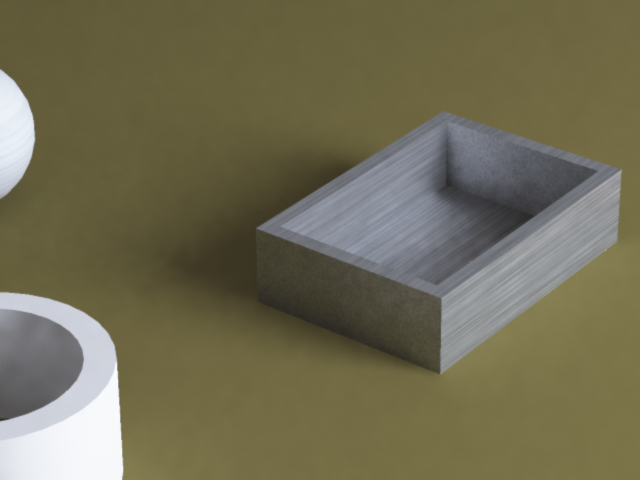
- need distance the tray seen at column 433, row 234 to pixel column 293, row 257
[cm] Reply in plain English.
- Going straight from the tray seen at column 433, row 234 to pixel column 293, row 257 covers 8.7 centimeters.
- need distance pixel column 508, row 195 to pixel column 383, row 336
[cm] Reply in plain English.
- Going straight from pixel column 508, row 195 to pixel column 383, row 336 covers 12.4 centimeters.
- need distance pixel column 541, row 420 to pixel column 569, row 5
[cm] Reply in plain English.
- Going straight from pixel column 541, row 420 to pixel column 569, row 5 covers 37.6 centimeters.
